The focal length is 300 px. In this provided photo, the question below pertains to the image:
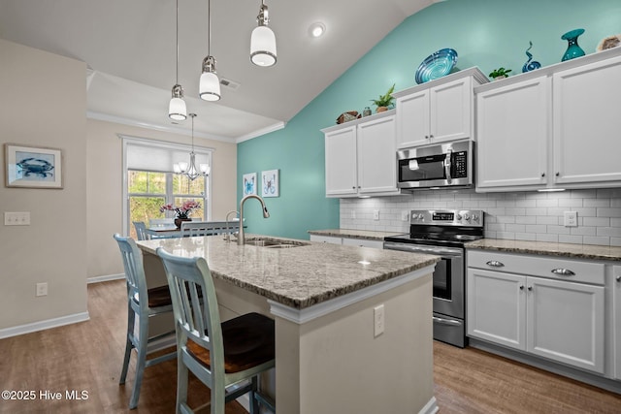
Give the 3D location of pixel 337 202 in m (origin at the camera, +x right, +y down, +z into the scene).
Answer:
(0.38, -0.07, 4.33)

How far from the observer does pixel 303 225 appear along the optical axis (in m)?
4.91

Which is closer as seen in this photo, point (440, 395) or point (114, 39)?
point (440, 395)

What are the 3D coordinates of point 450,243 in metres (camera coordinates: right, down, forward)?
(1.18, 0.31, 2.53)

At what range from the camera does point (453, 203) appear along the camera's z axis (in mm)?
3084

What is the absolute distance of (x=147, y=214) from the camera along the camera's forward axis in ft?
17.9

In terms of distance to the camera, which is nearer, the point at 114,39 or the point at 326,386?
the point at 326,386

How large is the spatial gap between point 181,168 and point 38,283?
2388 mm

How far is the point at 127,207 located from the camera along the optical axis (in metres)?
5.12

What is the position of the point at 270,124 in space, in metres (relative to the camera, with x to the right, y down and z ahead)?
(-0.74, -1.52, 5.54)

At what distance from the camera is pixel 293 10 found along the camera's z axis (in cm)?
308

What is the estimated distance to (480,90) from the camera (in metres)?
2.60

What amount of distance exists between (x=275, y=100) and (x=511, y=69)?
9.71 ft

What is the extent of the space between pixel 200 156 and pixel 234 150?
31.1 inches

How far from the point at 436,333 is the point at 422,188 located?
1364 millimetres

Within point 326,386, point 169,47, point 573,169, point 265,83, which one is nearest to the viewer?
point 326,386

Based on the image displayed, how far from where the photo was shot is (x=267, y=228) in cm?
573

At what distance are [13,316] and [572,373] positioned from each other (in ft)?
15.5

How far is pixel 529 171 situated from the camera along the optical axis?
2.37 metres

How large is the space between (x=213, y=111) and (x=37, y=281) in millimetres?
3155

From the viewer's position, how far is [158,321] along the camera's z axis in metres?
2.52

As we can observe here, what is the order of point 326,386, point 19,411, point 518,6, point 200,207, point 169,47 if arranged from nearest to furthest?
point 326,386
point 19,411
point 518,6
point 169,47
point 200,207
